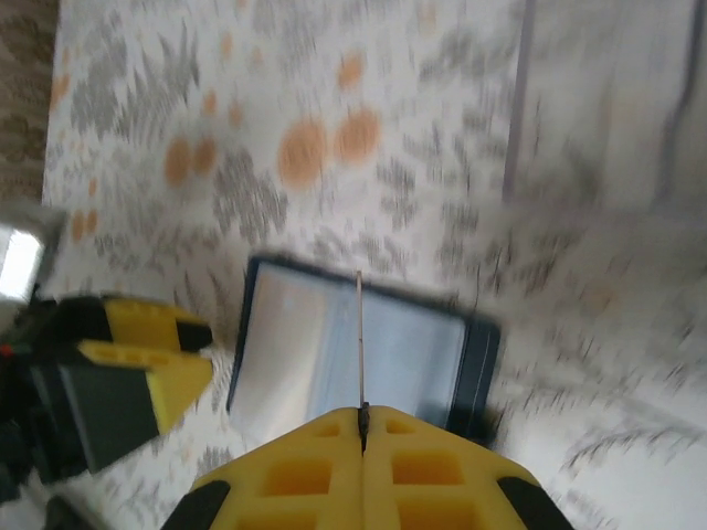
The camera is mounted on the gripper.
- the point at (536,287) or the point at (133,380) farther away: The point at (133,380).
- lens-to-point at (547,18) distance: 16.9 cm.
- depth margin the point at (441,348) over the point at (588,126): 2.9 cm.
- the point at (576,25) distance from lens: 16.2 cm.
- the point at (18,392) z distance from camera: 19.9 cm.
